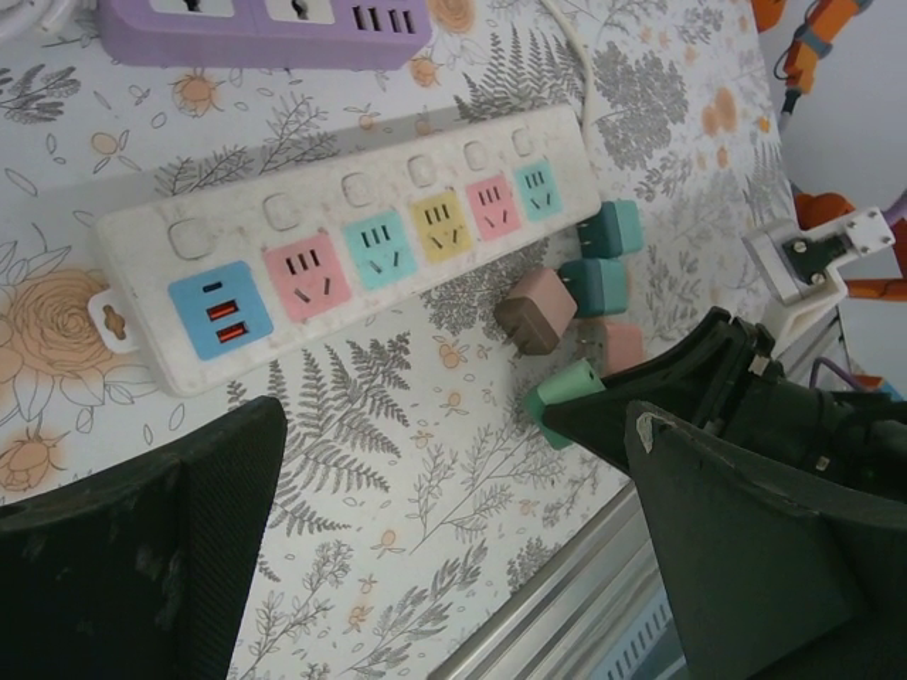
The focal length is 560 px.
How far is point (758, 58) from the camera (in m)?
0.630
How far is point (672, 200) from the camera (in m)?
0.504
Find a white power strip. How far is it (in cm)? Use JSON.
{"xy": [231, 275], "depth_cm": 23.5}
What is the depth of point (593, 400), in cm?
33.0
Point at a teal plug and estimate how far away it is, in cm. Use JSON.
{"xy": [597, 282], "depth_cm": 38.9}
